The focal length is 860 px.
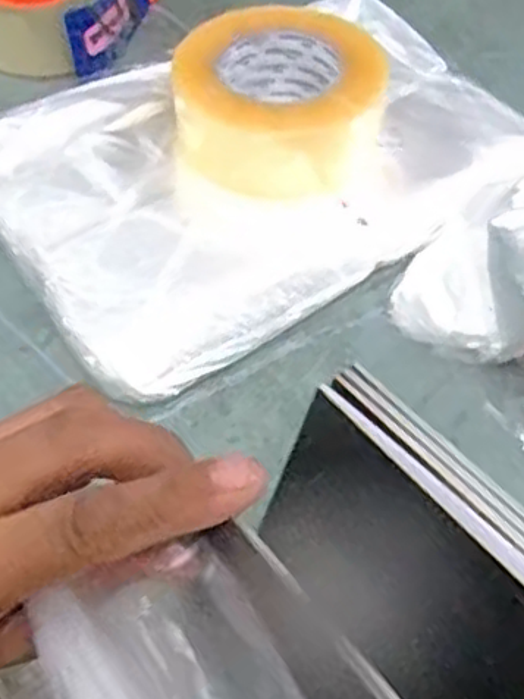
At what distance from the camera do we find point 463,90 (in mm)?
602

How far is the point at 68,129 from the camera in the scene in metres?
0.562

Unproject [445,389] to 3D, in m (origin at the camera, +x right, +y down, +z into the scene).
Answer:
(0.106, 0.023, 0.489)

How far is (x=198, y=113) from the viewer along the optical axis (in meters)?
0.551

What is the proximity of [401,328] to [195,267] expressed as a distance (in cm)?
12.7

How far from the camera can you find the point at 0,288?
1.725ft

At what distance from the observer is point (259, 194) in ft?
1.759

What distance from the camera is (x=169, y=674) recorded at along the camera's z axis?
215 mm

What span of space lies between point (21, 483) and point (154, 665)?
0.185 feet

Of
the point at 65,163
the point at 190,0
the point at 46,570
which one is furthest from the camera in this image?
the point at 190,0

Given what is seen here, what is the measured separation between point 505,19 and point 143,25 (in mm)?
308

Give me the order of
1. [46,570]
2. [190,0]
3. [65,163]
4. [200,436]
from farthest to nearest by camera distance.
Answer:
[190,0]
[65,163]
[200,436]
[46,570]

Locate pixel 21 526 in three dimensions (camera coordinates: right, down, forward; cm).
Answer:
(-5.9, 4.3, 21.4)

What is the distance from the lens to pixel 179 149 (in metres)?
0.553

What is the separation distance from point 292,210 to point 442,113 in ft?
0.469

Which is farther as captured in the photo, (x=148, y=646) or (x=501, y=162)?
(x=501, y=162)

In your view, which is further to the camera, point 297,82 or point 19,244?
point 297,82

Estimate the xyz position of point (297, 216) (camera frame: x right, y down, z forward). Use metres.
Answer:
(0.022, -0.082, 0.530)

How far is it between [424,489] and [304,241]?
0.284m

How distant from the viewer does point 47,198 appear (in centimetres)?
53.4

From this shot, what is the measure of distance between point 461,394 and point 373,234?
0.118m

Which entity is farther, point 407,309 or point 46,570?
point 407,309

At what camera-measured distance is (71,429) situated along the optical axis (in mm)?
222
